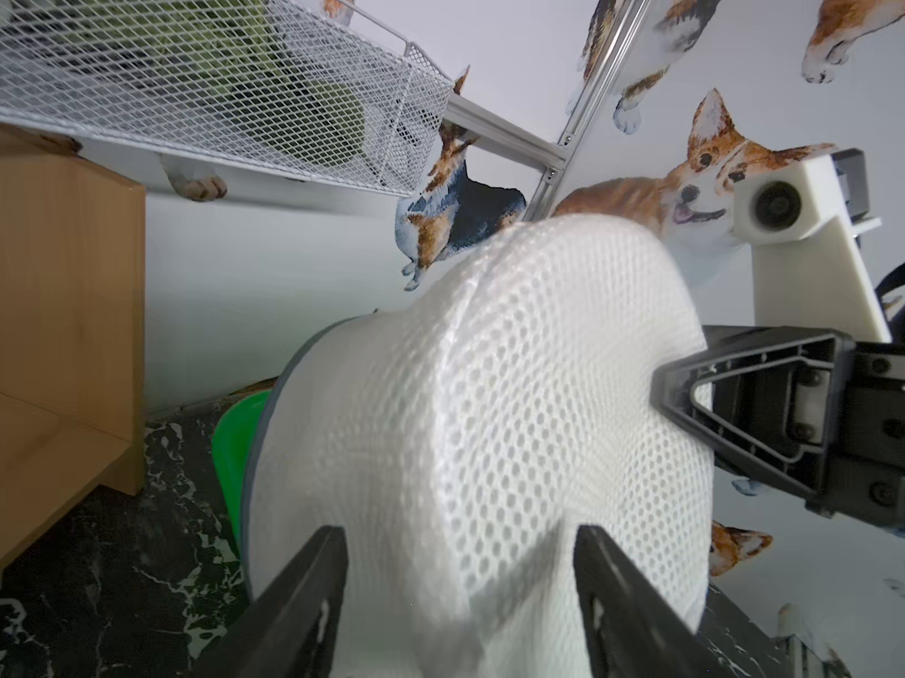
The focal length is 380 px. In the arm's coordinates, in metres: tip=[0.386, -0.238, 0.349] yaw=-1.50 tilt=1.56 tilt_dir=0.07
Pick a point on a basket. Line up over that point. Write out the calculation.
Basket: at (244, 83)
Where the gripper would land: (464, 545)
Error right in the image ≈ -0.173 m
Error up in the image ≈ 0.223 m
Image right, in the arm's axes = (cos(yaw), sin(yaw)) = (cos(-1.50), sin(-1.50)) = (0.071, -0.997)
Image up, in the arm's axes = (-sin(yaw), cos(yaw)) = (0.997, 0.071)
Move = error right · image right + error up · image up = -0.173 · (0.071, -0.997) + 0.223 · (0.997, 0.071) = (0.210, 0.188) m
Target = tip + move = (0.386, -0.238) + (0.210, 0.188) = (0.596, -0.050) m
Distance to move = √(0.210² + 0.188²) = 0.282 m
Lined up before moving (within 0.02 m)? 0.282 ≥ 0.02, so no
